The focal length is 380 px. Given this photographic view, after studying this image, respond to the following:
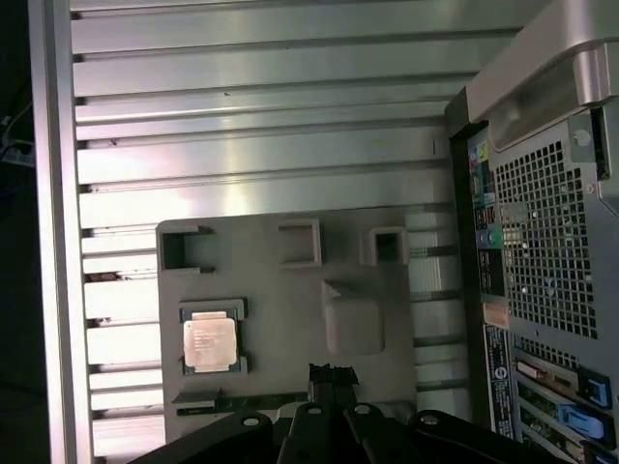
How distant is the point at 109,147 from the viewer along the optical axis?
1.116 ft

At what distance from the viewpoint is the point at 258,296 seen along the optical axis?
0.331m

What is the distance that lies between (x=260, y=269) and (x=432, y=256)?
0.154 meters

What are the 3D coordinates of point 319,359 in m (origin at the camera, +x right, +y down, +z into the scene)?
(0.009, 0.106, 0.331)

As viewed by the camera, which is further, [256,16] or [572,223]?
[256,16]

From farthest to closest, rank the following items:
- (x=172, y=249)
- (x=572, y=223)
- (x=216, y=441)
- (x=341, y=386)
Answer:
(x=172, y=249), (x=572, y=223), (x=341, y=386), (x=216, y=441)

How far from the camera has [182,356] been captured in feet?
1.068

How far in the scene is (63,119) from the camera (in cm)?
34.0

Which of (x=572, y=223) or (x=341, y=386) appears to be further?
(x=572, y=223)

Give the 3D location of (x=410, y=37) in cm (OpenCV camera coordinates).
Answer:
(9.3, -18.4, 35.0)

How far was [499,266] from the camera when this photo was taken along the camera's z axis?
0.959 feet

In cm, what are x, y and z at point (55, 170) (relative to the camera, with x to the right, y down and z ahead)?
(-22.7, -5.9, 33.9)

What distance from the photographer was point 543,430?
278mm

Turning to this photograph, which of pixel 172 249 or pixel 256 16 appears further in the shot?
pixel 256 16

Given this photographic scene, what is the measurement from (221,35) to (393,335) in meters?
0.312

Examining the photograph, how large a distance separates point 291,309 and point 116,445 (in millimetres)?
194

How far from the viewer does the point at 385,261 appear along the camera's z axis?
326 millimetres

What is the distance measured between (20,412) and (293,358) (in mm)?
1226

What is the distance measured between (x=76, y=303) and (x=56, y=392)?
0.079 m

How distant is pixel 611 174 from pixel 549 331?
0.102 metres

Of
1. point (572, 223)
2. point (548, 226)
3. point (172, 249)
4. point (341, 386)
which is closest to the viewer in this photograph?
point (341, 386)

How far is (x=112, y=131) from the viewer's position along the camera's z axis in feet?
1.117

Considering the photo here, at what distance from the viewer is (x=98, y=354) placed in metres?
0.333
